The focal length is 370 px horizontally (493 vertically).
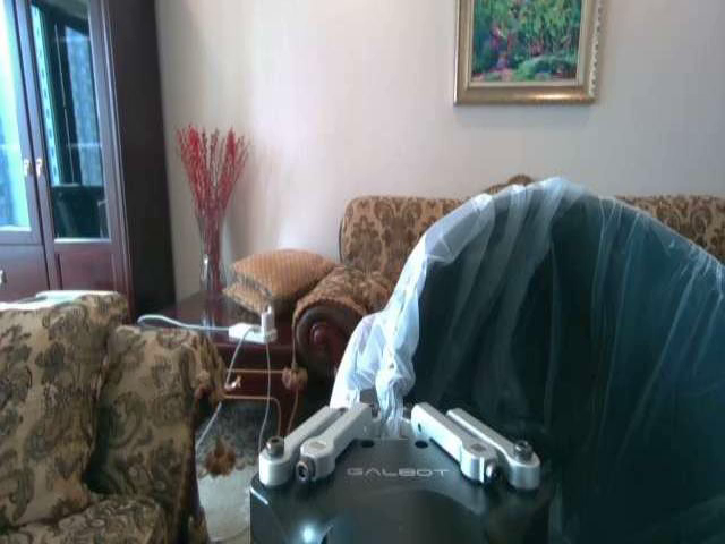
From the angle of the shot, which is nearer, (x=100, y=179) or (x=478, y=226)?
(x=478, y=226)

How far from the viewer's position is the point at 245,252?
2310 mm

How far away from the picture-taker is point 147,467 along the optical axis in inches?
34.34

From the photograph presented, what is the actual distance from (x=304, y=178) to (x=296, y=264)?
0.54 metres

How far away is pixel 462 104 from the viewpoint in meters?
2.15

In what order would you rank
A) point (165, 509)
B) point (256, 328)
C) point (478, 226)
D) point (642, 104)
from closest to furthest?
point (478, 226) < point (165, 509) < point (256, 328) < point (642, 104)

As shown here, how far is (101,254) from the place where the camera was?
6.478 feet

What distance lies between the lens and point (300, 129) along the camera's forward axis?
2224mm

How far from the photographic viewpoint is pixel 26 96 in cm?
188.6

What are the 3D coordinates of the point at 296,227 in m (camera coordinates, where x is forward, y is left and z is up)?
(2.292, 0.439, 0.220)

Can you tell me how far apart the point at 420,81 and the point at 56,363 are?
1.95 metres

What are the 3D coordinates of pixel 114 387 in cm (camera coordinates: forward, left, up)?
(90.2, 62.1, -20.9)

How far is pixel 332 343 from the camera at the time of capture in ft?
4.62

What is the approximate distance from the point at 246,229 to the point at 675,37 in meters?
2.61

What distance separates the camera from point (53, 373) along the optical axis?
824 millimetres

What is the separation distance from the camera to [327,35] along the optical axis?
2.15 metres

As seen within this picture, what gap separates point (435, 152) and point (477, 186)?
0.29m

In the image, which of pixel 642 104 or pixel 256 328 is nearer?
pixel 256 328

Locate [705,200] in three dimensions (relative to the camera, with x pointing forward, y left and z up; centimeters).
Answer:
(186.2, -172.1, 28.1)

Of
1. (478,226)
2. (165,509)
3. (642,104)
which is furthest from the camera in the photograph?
(642,104)

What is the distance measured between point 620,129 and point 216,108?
2.39 meters

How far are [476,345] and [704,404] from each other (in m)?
0.13

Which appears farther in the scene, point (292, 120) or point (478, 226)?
point (292, 120)
